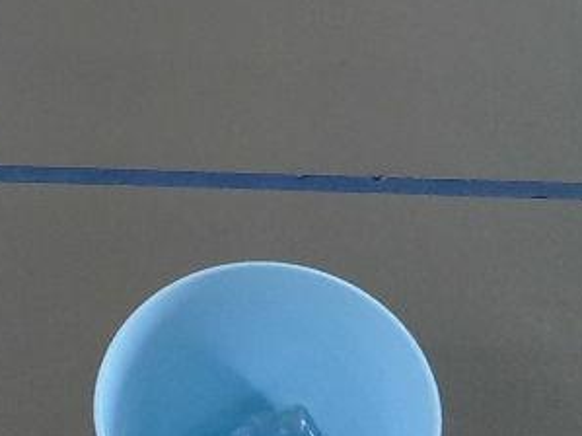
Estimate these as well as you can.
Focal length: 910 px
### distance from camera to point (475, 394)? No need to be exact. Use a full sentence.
Looking through the camera, point (475, 394) is about 31 cm away.

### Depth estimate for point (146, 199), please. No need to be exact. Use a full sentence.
The distance from the camera to point (146, 199) is 36 cm.

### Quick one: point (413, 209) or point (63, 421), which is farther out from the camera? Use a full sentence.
Of point (63, 421) and point (413, 209), the one sitting further away is point (413, 209).

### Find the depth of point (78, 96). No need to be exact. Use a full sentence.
From where the picture was taken, point (78, 96) is about 40 cm away.

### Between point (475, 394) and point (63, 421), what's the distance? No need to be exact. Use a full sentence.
Taking depth into account, point (475, 394) and point (63, 421) are 14 cm apart.

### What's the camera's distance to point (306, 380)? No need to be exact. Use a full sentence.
The camera sees point (306, 380) at a depth of 25 cm.

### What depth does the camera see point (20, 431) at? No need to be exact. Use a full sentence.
Along the camera's viewing axis, point (20, 431) is 28 cm out.

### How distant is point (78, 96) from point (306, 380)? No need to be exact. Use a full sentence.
A straight line from point (306, 380) to point (78, 96) would be 21 cm long.

